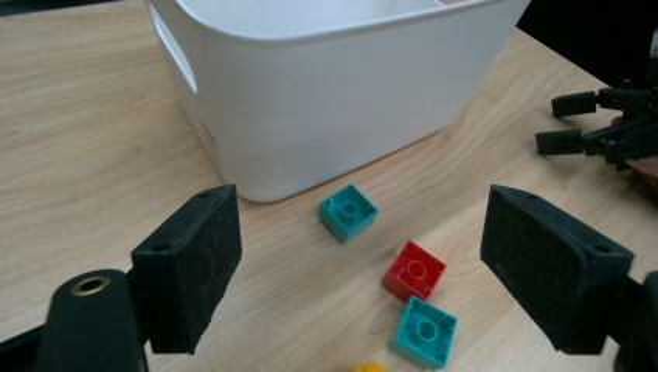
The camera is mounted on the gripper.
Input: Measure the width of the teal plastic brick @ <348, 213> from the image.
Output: Approximately 1.4 inches
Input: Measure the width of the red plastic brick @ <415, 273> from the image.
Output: Approximately 1.2 inches
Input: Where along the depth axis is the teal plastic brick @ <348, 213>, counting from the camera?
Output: Approximately 10.2 inches
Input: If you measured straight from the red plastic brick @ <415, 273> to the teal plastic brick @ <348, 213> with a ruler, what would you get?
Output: Approximately 2.6 inches
